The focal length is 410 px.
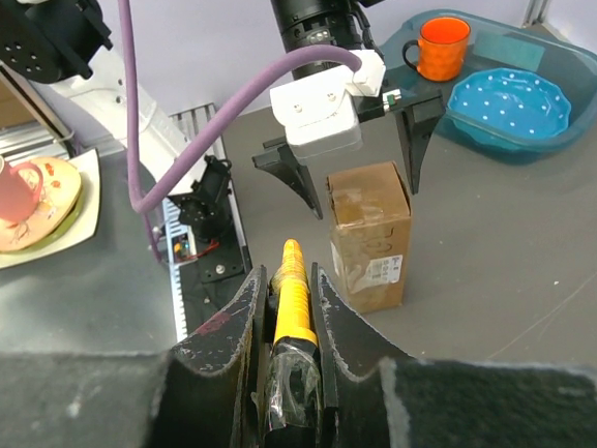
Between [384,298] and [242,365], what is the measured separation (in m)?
0.50

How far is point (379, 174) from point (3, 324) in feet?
2.10

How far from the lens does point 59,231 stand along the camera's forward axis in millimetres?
699

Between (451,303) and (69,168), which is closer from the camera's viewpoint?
(451,303)

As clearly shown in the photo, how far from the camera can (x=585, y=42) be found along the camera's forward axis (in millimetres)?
784

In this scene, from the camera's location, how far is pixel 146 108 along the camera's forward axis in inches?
18.24

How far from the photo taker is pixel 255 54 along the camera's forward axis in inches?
30.97

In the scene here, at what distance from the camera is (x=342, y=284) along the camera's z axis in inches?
19.76

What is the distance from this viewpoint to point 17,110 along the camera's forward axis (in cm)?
86.5

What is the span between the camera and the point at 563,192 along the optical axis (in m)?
0.62

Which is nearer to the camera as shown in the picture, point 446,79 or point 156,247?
point 156,247

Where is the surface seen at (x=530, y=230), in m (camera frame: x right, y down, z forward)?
(0.349, 0.009, 0.602)

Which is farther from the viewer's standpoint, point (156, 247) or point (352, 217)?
point (156, 247)

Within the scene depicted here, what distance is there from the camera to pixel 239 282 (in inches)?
24.63

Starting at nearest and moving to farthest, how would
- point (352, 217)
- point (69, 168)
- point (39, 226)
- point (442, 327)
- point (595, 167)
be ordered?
point (352, 217), point (442, 327), point (595, 167), point (39, 226), point (69, 168)

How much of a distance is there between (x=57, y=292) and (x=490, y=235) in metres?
0.70

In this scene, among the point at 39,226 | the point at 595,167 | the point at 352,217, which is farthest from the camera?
the point at 39,226

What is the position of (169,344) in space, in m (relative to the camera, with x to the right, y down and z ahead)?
(-0.188, 0.175, 0.591)

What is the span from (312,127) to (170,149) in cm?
32.2

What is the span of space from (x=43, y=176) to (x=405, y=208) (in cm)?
68.3

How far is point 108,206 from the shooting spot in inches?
29.65

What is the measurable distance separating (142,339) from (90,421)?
62.9cm

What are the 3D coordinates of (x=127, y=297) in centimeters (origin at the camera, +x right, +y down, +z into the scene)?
(-27.0, 11.6, 64.3)
